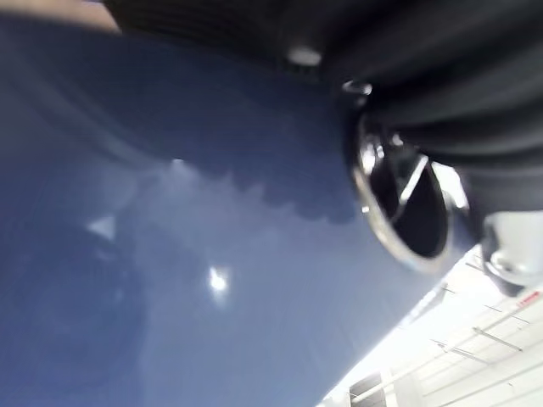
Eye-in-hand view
**Question:** what depth is pixel x=417, y=20 at
I need it in mm.
**Answer:** 111 millimetres.

**Question:** Distance of pixel x=42, y=72 from the lens, in mm?
**Answer:** 92 millimetres.

**Question:** Say the depth of pixel x=50, y=137. I need it in mm.
**Answer:** 92 millimetres.

**Question:** Could you estimate how far pixel x=525, y=69 is from the camera, in mm?
**Answer:** 102 millimetres.

**Question:** How much is the distance from pixel x=209, y=311 to pixel x=417, y=20, in mm?
**Answer:** 151 millimetres.

**Question:** What's the distance from my viewpoint to pixel x=111, y=214, in mm?
**Answer:** 97 millimetres.

